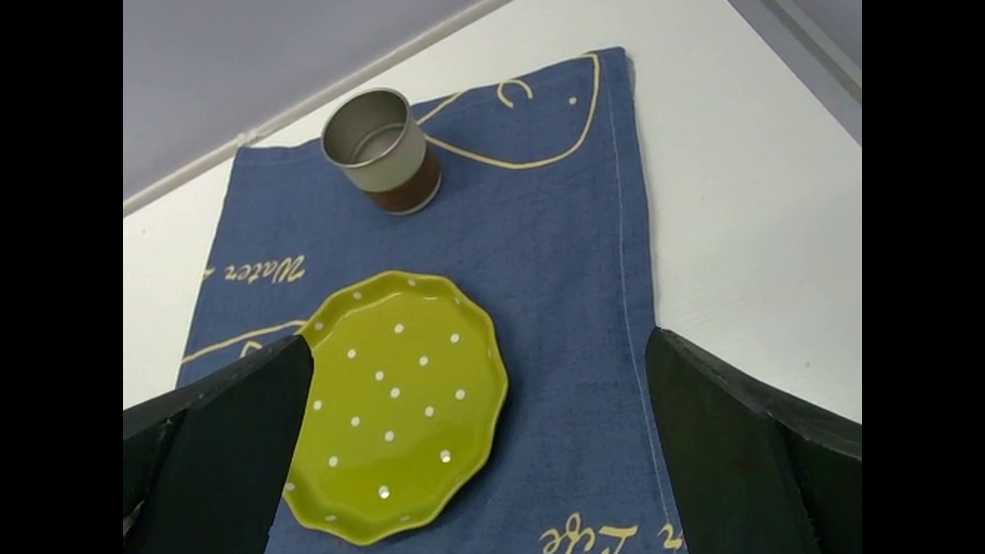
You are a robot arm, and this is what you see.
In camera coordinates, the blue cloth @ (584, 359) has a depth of 39.1 cm.
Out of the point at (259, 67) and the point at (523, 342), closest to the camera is the point at (523, 342).
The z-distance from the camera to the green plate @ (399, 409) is 42.3 cm.
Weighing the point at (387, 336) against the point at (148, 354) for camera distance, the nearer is the point at (387, 336).
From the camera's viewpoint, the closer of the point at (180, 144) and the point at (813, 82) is the point at (813, 82).
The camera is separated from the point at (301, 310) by 50.4 cm.
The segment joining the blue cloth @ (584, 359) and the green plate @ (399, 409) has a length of 13.9 cm.
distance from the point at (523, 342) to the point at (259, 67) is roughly 42.0 cm
